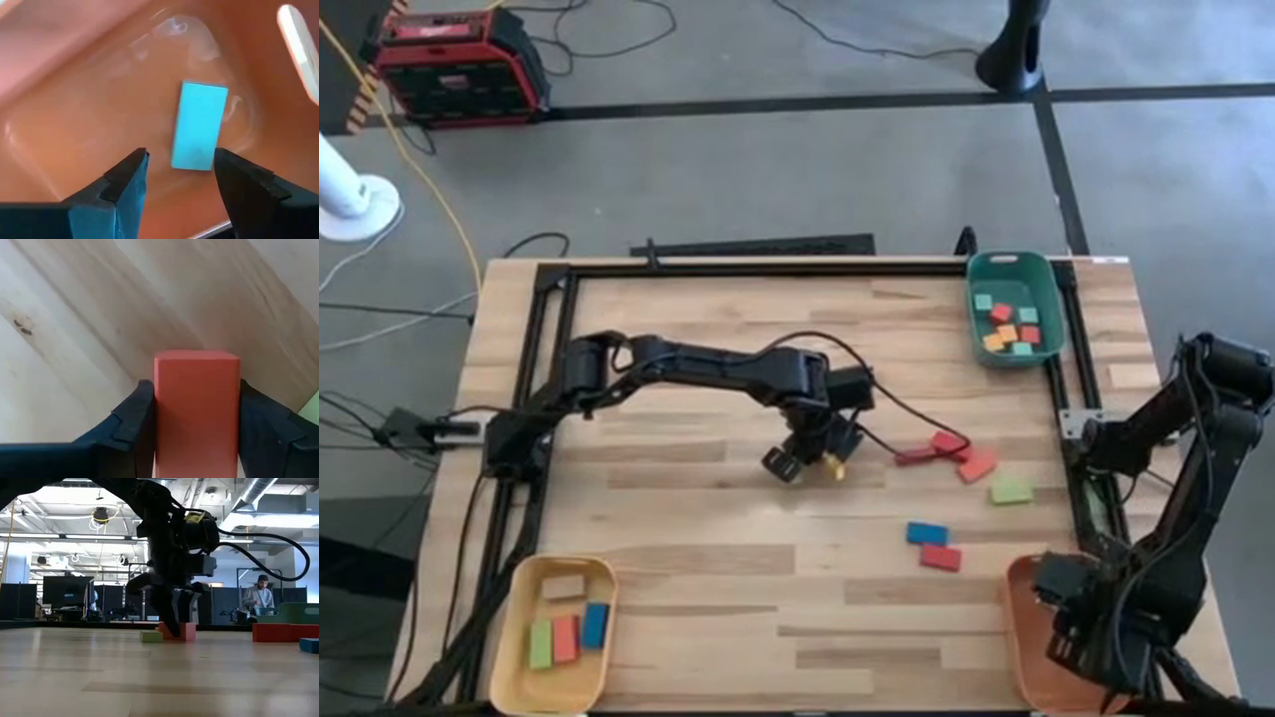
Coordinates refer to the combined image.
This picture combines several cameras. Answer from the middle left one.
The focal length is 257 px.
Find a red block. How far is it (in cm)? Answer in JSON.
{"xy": [195, 410], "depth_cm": 8.8}
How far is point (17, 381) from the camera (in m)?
0.12
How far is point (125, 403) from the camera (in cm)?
8.1
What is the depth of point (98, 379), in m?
0.12
